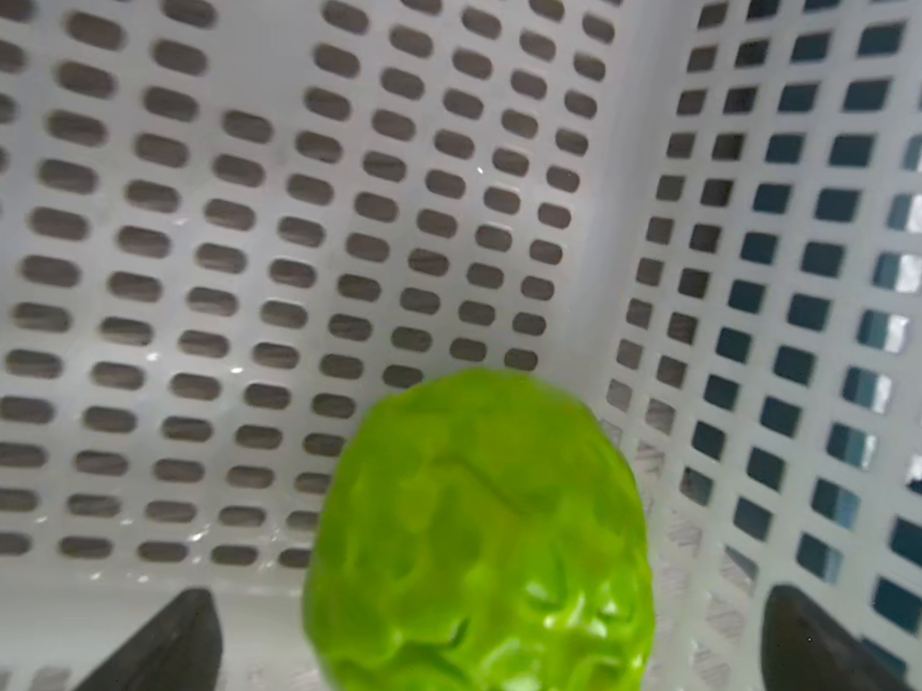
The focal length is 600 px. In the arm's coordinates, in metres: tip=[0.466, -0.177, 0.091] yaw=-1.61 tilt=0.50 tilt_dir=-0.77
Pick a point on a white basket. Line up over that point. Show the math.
White basket: pixel (150, 110)
Where the gripper would land: (477, 624)
Offset right in the picture ≈ -0.051 m
Offset up in the picture ≈ 0.082 m
Picture right, in the arm's axes = (cos(yaw), sin(yaw)) = (cos(-1.61), sin(-1.61)) = (-0.039, -0.999)
Picture up, in the arm's axes = (-sin(yaw), cos(yaw)) = (0.999, -0.039)
Move = offset right · picture right + offset up · picture up = -0.051 · (-0.039, -0.999) + 0.082 · (0.999, -0.039) = (0.084, 0.048) m
New position = tip + move = (0.466, -0.177) + (0.084, 0.048) = (0.550, -0.129) m
Length of the move = √(0.084² + 0.048²) = 0.097 m
Lined up before the move (within 0.02 m)? 0.097 ≥ 0.02, so no
